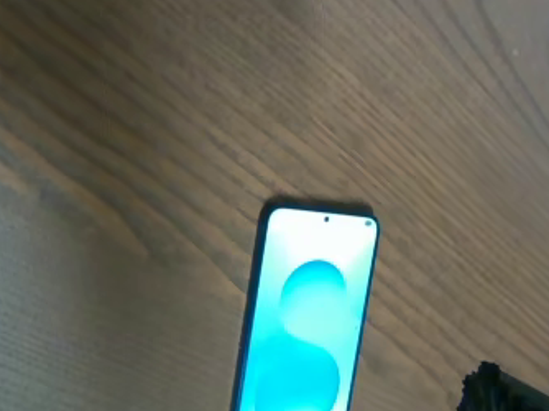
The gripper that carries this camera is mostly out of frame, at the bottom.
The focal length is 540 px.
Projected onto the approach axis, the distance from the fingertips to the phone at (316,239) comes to 0.182 m.
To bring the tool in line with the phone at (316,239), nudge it right.
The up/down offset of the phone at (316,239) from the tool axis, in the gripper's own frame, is 0.069 m down.
